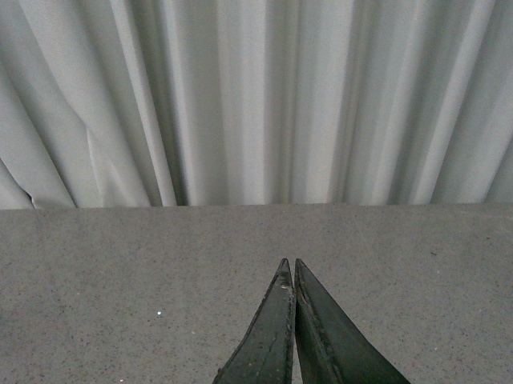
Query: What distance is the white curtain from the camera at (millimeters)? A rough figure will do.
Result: about 524 millimetres
